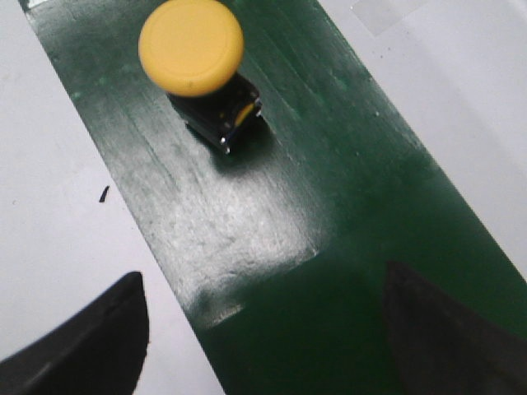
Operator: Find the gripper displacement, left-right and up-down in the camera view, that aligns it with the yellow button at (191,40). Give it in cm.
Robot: 2.8 centimeters left, then 6.9 centimeters up
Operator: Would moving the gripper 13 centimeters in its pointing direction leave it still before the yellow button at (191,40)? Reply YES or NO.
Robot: NO
